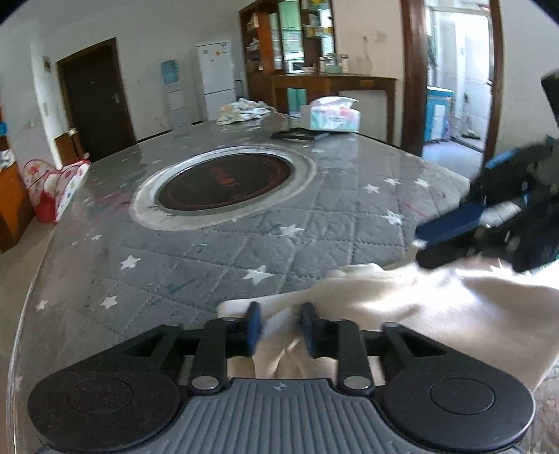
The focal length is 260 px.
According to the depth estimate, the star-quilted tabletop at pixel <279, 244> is 25.5 centimeters from the camera.
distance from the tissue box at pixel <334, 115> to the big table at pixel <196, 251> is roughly 44.7 centimeters
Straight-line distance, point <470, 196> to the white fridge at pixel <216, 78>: 404.9 centimeters.
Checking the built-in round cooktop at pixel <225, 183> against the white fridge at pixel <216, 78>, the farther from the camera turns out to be the white fridge.
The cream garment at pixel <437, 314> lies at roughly 15.8 centimeters from the camera.
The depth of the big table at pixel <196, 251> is 25.9 centimeters.
